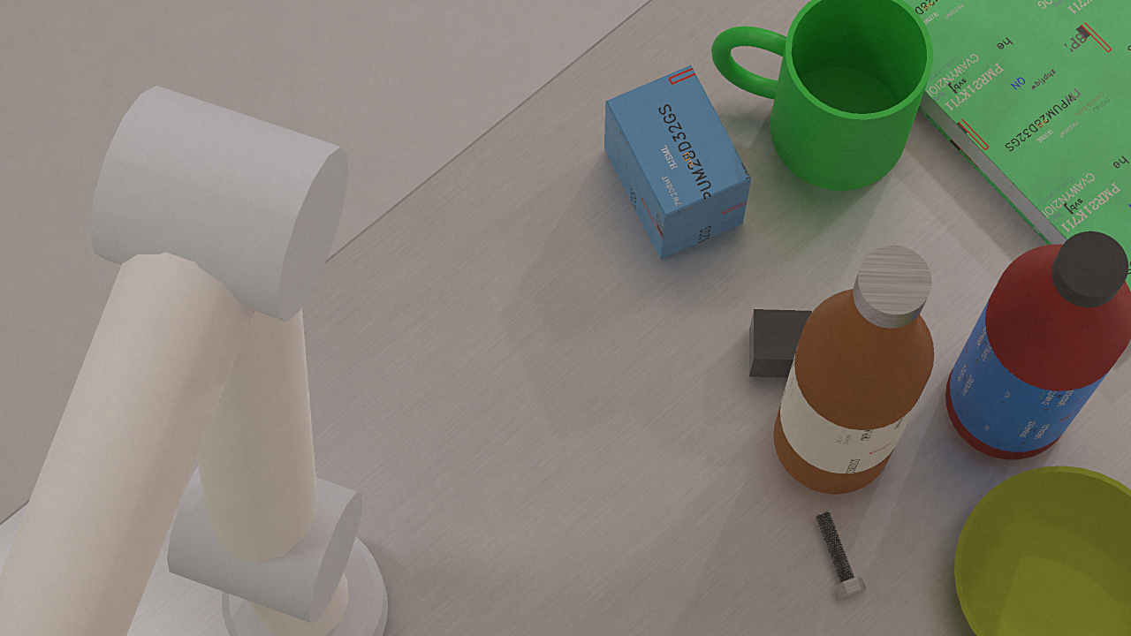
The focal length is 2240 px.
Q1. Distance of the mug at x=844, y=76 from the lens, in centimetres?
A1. approx. 119 cm

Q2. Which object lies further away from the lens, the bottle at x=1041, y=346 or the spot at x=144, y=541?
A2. the bottle at x=1041, y=346

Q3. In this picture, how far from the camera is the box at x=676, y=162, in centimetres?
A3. approx. 111 cm

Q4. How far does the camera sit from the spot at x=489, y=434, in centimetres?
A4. approx. 113 cm

